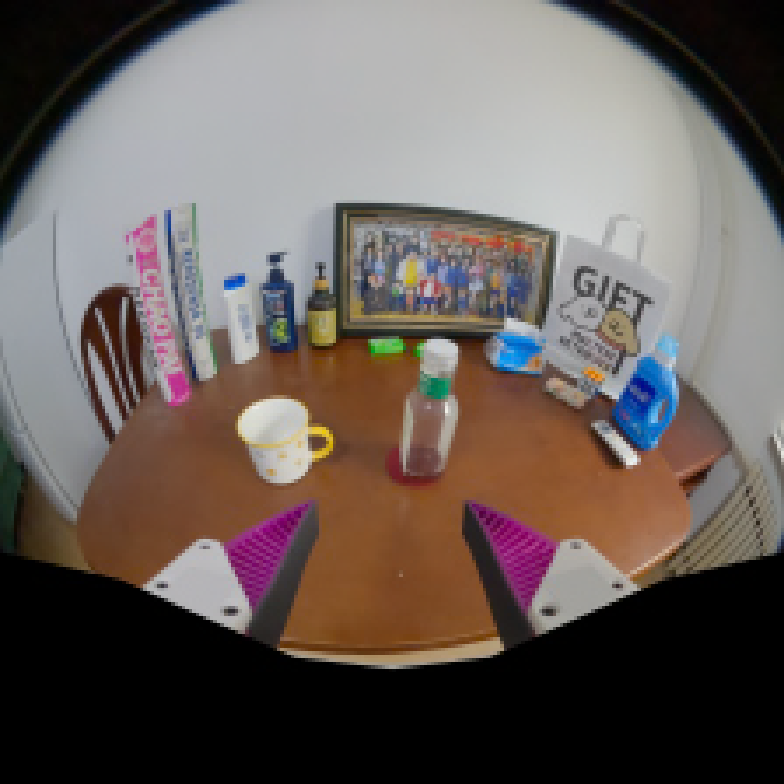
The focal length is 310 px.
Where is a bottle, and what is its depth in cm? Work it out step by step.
Location: (428, 411)
Endpoints: (404, 409), (456, 409)
Apparent size = 456 - 404 = 52 px
True size: about 6.1 cm
Distance = focal length * true size / apparent size = 310 * 6.1 / 52 = 36.4 cm
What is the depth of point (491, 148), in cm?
59.5
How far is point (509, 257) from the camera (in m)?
0.730
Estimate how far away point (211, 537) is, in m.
0.311
